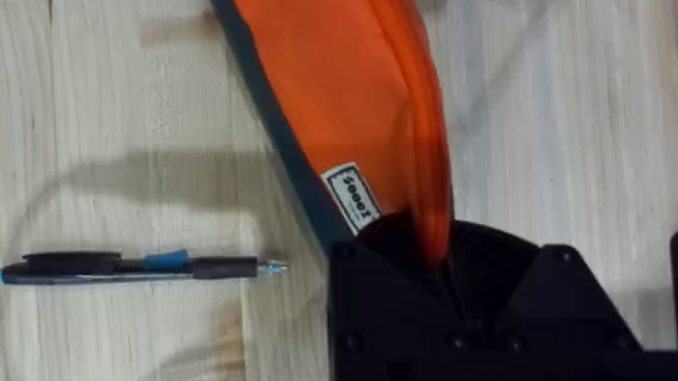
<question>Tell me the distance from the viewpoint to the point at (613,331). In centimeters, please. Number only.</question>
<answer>13.6</answer>
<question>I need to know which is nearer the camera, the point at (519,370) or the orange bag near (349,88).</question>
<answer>point at (519,370)</answer>
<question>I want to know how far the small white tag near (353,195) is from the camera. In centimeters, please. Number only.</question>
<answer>20.3</answer>
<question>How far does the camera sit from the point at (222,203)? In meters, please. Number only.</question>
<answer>0.244</answer>
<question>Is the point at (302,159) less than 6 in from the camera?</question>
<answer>no</answer>
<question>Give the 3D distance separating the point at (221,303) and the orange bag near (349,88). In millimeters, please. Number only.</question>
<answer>140</answer>
